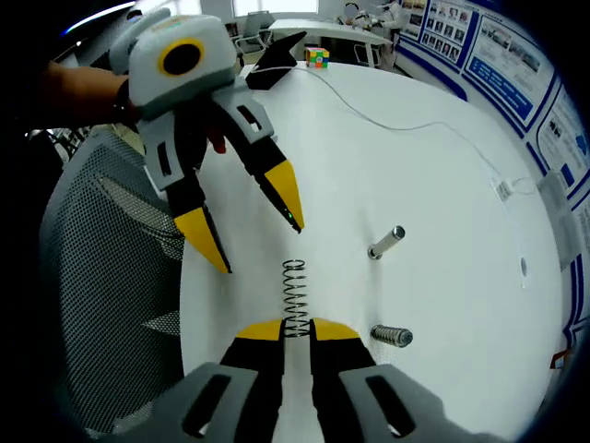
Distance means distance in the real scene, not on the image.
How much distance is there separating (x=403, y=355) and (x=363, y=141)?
295 mm

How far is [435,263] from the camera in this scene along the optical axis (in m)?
0.192

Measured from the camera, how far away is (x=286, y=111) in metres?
0.302

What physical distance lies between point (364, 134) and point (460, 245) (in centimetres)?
22.7

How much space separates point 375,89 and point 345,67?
0.160 meters

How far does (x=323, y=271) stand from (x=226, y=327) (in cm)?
11.2

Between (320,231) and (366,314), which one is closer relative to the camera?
(366,314)

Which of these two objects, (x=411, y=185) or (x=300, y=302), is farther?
(x=411, y=185)

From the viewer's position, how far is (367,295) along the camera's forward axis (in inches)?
7.05

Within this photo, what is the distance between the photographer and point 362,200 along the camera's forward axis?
224 millimetres

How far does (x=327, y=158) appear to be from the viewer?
251mm

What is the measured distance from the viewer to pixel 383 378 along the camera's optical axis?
4.5cm

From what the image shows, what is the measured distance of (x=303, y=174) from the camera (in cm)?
23.8

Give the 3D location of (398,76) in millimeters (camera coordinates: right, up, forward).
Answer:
(344, 525, 447)

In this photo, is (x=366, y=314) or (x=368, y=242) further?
(x=368, y=242)

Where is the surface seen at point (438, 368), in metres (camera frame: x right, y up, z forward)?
(0.164, -0.164, 0.138)

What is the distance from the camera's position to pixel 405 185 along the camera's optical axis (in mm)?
237

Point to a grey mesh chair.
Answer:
(102, 276)
